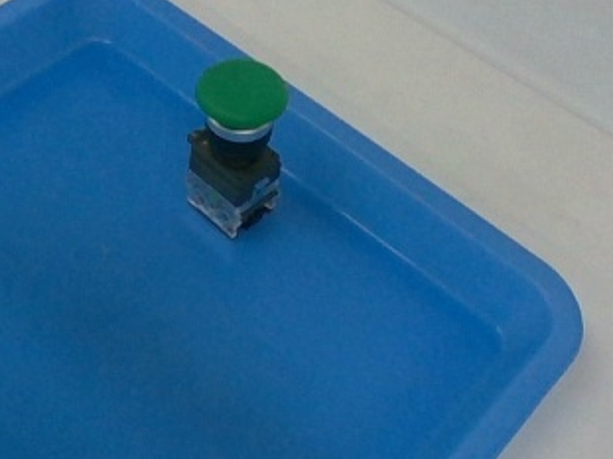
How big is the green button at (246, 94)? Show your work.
Actual size ~ 3.7 cm
Opposite edges: (196, 94), (286, 94)
Size in pixels = 286 - 196 = 90 px
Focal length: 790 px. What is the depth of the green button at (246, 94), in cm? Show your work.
Distance from the camera = focal length * actual size / size in pixels = 790 * 3.7 / 90 = 32.5 cm
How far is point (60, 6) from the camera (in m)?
0.41
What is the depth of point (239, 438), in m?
0.33
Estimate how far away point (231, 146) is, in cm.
33.0
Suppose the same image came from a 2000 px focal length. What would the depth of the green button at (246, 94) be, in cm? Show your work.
Distance from the camera = focal length * actual size / size in pixels = 2000 * 3.7 / 90 = 82.2 cm
